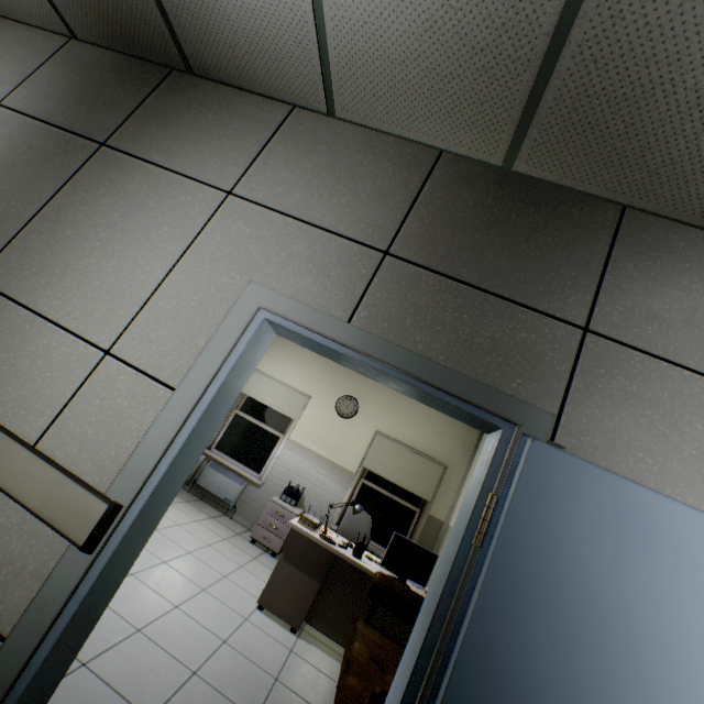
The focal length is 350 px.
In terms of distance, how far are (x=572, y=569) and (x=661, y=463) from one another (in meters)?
0.55

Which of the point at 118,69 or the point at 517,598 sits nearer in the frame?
the point at 517,598

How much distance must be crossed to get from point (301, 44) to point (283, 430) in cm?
582

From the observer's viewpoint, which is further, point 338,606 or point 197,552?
point 197,552

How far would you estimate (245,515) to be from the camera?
5.97m

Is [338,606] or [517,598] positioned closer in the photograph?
[517,598]

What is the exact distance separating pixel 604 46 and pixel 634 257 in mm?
825

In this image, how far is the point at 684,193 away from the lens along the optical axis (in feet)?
4.87

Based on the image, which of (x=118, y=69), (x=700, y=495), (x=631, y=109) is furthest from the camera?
(x=118, y=69)

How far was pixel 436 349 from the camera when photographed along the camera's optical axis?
1490 millimetres

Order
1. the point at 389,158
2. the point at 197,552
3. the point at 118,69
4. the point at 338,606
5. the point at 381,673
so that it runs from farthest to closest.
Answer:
the point at 197,552 → the point at 338,606 → the point at 381,673 → the point at 118,69 → the point at 389,158

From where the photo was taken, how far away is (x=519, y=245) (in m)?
1.63

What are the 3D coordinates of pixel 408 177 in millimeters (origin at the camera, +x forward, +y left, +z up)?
(1821, -293, 902)

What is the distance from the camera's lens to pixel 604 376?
1.40m

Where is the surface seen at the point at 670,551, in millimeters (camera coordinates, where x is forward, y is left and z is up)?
(1063, -962, -603)

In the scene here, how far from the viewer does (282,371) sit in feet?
22.4

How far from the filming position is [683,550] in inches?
41.8

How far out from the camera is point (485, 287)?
157 centimetres

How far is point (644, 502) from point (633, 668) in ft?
1.48

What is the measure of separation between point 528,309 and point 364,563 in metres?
3.31

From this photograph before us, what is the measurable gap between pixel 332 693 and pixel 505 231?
3758 mm

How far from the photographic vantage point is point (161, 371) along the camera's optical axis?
154 centimetres

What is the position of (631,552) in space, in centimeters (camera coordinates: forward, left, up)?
(108, -86, -61)
